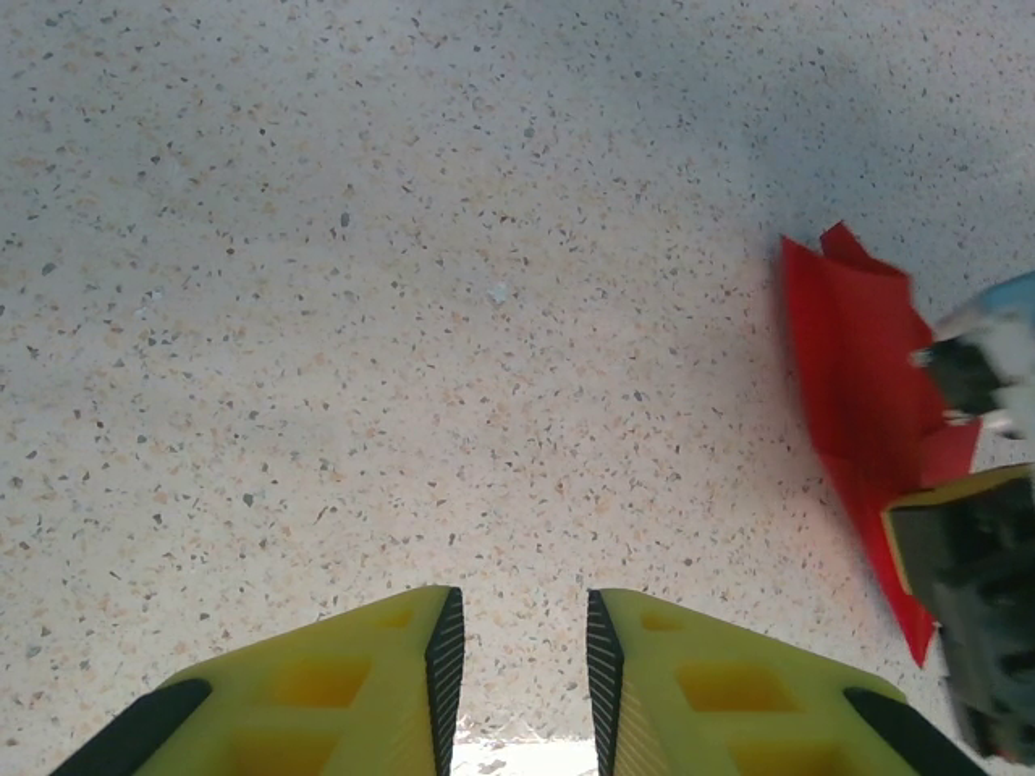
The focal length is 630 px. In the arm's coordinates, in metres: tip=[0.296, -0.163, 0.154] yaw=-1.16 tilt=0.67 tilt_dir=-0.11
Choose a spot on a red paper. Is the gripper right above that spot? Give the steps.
Red paper: at (885, 445)
Spot straight below the gripper: (381, 516)
Offset right in the picture ≈ 0.231 m
Offset up in the picture ≈ 0.027 m
Picture right, in the arm's axes = (cos(yaw), sin(yaw)) = (cos(-1.16), sin(-1.16)) = (0.399, -0.917)
Picture up, in the arm's axes = (-sin(yaw), cos(yaw)) = (0.917, 0.399)
Move = offset right × picture right + offset up × picture up = 0.231 × (0.399, -0.917) + 0.027 × (0.917, 0.399) = (0.117, -0.201) m
New position = tip + move = (0.296, -0.163) + (0.117, -0.201) = (0.413, -0.364) m
Distance to move = √(0.117² + (-0.201)²) = 0.233 m
Lined up (within 0.02 m)? 0.233 ≥ 0.02, so no
